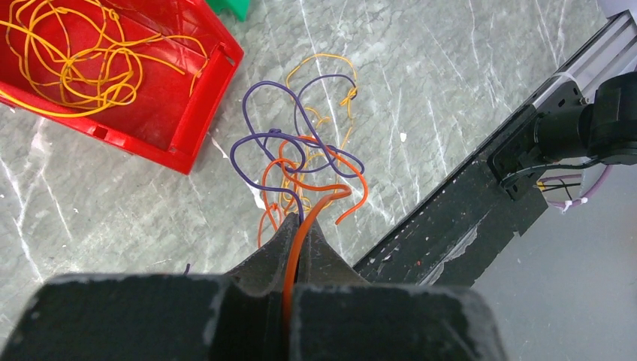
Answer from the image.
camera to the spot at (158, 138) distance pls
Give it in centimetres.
28.4 cm
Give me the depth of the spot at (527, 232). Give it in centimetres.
42.5 cm
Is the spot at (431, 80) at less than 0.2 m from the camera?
no
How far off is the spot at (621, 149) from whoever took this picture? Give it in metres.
0.325 m
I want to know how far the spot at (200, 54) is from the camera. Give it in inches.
11.6 in
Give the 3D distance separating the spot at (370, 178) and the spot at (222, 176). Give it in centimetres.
15.6 cm
